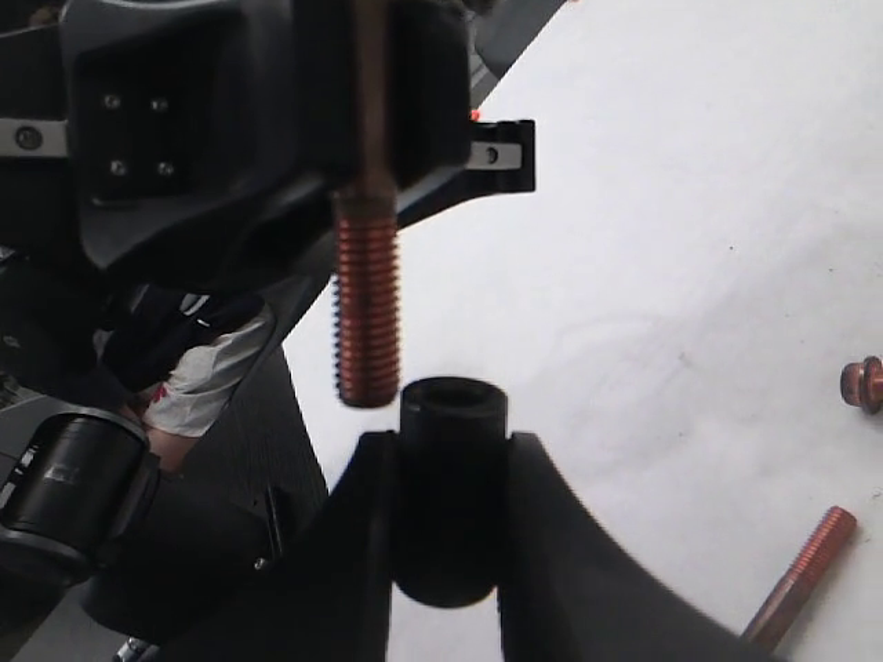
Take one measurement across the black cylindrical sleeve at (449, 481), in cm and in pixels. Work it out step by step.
True size ≈ 3.7 cm
Endpoints: (444, 607), (454, 377)
Size in pixels = √((454 − 444)² + (607 − 377)²) = 230 px
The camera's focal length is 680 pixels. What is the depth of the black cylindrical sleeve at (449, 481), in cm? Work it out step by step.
Depth = focal length × true size ÷ size in pixels = 680 × 3.7 ÷ 230 = 10.9 cm
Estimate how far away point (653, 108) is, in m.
0.451
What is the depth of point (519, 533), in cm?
9.5
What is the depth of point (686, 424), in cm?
28.8
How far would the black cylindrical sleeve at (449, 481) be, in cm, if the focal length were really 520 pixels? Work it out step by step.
Depth = focal length × true size ÷ size in pixels = 520 × 3.7 ÷ 230 = 8.4 cm
